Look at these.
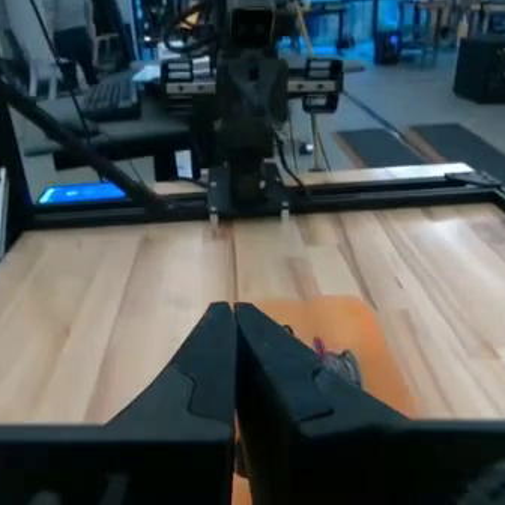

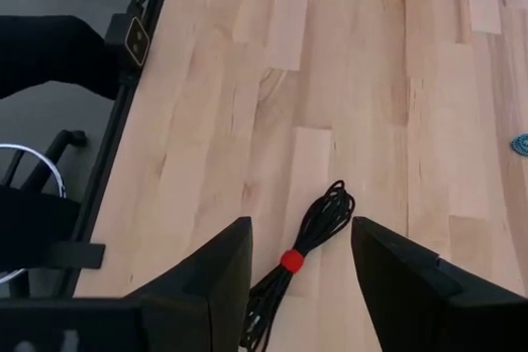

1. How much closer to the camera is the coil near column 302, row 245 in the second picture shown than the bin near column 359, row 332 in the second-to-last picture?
15.9 cm
